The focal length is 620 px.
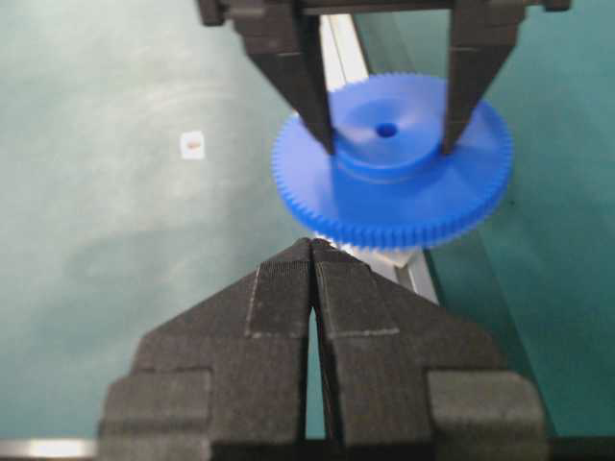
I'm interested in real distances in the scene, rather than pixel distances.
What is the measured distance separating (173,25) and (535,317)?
1.249 feet

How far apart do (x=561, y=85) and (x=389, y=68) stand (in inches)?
4.64

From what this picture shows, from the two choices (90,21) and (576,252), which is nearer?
(576,252)

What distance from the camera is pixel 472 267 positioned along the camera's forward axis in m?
0.339

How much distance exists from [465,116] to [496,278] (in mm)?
143

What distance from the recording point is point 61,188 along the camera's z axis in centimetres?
42.1

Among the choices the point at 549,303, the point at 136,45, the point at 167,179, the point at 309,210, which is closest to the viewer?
the point at 309,210

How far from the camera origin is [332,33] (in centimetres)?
47.0

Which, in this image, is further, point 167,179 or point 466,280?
point 167,179

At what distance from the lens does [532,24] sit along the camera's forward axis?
0.463 metres

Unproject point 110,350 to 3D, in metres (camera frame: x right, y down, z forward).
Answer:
(-0.104, 0.059, 0.336)

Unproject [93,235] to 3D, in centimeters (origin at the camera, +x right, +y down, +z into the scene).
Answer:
(-13.1, -0.3, 39.0)

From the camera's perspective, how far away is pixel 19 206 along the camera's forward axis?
0.415 metres

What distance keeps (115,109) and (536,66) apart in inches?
11.98

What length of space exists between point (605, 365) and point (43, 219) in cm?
33.8

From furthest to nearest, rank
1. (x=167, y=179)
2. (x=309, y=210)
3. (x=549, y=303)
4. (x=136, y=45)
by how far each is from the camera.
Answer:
(x=136, y=45) → (x=167, y=179) → (x=549, y=303) → (x=309, y=210)

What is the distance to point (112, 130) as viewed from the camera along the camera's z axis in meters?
0.452

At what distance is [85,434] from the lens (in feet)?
1.008

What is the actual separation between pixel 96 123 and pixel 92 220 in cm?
9.7

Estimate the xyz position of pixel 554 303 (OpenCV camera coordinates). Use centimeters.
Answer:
(12.8, 3.2, 31.9)

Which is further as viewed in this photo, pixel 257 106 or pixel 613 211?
pixel 257 106

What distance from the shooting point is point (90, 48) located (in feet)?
1.712

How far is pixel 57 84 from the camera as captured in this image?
0.496m
